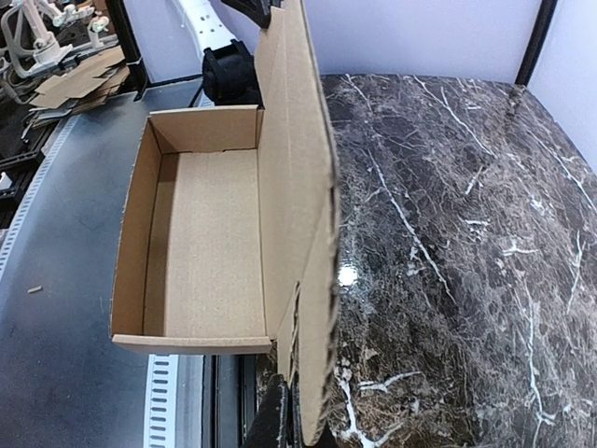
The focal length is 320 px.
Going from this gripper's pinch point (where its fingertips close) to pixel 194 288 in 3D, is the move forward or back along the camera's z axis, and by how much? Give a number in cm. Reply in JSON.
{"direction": "forward", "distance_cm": 12.8}

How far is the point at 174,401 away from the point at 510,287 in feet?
1.434

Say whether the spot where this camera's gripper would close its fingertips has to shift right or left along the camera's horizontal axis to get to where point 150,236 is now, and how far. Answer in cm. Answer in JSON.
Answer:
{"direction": "left", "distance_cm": 11.0}

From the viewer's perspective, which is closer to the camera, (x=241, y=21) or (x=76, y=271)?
(x=76, y=271)

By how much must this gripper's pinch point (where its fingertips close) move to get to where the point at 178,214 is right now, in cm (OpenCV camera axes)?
(-9.0, -6.1, 15.4)

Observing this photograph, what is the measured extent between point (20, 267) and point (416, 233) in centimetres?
63.0

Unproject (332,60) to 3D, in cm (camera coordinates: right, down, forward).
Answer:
(9.9, -38.0, 66.7)

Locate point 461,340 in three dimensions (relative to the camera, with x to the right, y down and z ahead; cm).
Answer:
(20.0, 13.4, 32.1)

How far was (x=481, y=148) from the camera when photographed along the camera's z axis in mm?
502

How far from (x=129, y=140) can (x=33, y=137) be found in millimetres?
373

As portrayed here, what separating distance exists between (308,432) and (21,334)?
0.501 meters

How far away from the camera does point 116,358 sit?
0.326 m

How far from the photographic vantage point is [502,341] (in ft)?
1.026

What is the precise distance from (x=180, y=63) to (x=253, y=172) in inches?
22.26

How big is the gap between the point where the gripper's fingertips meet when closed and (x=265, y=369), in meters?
0.252

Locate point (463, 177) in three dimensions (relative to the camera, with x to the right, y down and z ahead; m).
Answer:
(0.281, -0.077, 0.463)

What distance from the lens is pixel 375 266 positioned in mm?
385

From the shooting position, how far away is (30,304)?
0.368m

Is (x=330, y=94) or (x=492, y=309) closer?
(x=492, y=309)

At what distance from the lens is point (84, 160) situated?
0.544 meters

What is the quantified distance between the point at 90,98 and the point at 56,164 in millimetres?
213

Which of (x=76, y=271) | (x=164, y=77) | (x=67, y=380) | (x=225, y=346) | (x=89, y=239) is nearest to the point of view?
(x=225, y=346)

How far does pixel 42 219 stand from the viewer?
463 mm

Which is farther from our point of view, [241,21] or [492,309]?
[241,21]

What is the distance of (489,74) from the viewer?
0.686m

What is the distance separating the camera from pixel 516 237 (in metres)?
0.393

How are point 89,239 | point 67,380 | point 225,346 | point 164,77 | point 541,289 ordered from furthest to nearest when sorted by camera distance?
point 164,77 → point 89,239 → point 541,289 → point 67,380 → point 225,346
